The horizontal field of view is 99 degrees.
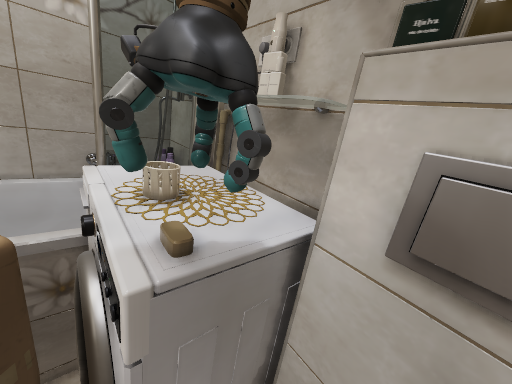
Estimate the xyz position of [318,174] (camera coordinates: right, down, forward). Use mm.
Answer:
(165, -46, 579)

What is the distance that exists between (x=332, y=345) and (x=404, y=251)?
0.758 ft

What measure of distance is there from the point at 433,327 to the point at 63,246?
95.2 cm

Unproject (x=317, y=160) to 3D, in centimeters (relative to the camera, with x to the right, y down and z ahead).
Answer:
(16.2, -8.3, 57.8)

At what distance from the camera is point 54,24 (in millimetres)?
979

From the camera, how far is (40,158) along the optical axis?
1095 mm

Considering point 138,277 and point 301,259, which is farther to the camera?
point 301,259

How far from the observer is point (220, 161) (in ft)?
3.02

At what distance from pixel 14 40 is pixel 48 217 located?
2.626ft

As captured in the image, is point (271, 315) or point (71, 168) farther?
point (71, 168)

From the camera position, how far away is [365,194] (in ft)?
1.08

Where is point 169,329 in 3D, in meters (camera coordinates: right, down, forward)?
(-0.120, 0.191, 0.303)

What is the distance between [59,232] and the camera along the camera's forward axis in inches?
28.44

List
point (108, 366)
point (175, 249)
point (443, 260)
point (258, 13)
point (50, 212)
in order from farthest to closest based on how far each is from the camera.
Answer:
point (50, 212), point (258, 13), point (108, 366), point (175, 249), point (443, 260)

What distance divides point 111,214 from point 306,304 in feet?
1.35

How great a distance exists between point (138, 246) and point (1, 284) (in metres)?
0.15

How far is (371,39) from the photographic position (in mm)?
457

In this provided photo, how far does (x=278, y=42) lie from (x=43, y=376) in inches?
54.48

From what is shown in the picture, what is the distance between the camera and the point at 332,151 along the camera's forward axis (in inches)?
21.37

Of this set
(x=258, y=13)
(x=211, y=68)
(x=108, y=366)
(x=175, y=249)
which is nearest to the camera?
(x=211, y=68)

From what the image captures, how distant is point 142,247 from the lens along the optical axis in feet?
1.08

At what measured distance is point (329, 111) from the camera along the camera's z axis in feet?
1.78

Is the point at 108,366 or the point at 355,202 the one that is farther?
the point at 108,366
